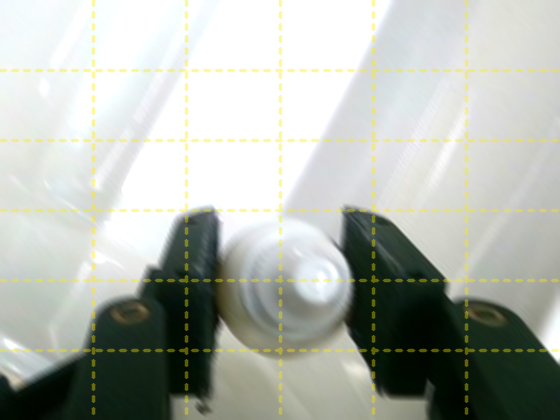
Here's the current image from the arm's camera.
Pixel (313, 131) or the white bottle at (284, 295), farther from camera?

My answer is pixel (313, 131).

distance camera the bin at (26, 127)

It's about 19.8 cm away.

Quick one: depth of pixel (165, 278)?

It's roughly 7.4 cm from the lens.

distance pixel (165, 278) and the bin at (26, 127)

That's roughly 17.0 cm.

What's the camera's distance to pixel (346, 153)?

Close to 20.9 cm.

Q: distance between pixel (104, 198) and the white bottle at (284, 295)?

My estimate is 15.0 cm.

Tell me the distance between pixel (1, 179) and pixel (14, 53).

Around 6.4 cm, point to point.

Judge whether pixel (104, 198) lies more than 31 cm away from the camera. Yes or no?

No

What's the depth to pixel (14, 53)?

Around 20.2 cm.

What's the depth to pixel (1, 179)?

19.9 cm, roughly.

